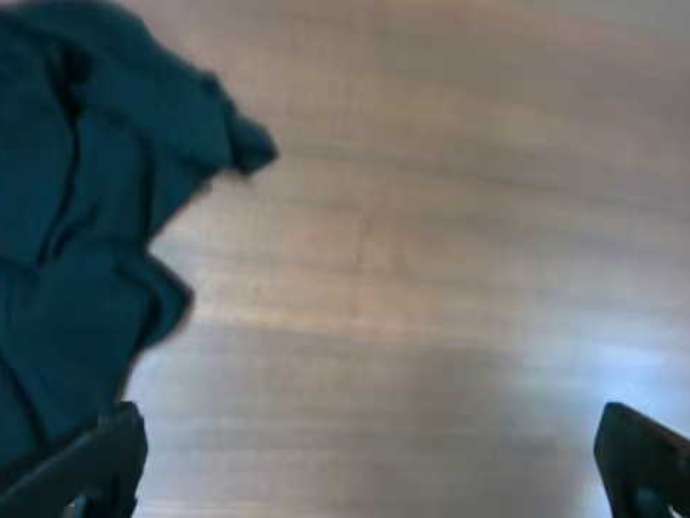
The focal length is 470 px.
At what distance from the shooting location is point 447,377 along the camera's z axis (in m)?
0.36

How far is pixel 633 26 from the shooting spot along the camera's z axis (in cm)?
51.1

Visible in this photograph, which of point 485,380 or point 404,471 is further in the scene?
point 485,380

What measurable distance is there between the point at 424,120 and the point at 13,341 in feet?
1.15

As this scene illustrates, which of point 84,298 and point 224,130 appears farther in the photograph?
point 224,130

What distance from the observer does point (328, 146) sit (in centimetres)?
39.8

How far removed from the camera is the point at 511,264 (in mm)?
400

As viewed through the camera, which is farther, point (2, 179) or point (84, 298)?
point (2, 179)

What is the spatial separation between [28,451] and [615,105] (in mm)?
580

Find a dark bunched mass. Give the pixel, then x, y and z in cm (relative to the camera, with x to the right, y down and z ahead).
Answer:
[30, 216], at (-20.7, -2.8, 31.9)

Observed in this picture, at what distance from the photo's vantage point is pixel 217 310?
34.6cm

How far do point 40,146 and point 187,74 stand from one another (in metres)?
0.11

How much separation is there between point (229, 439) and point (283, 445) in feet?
0.12

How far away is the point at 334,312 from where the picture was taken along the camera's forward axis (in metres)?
0.36

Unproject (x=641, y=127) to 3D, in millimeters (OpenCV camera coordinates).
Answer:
(315, -140, 473)

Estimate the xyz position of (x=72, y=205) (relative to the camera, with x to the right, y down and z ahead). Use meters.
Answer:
(-0.186, -0.037, 0.329)

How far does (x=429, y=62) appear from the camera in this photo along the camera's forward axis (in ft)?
1.45

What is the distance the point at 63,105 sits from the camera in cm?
33.5
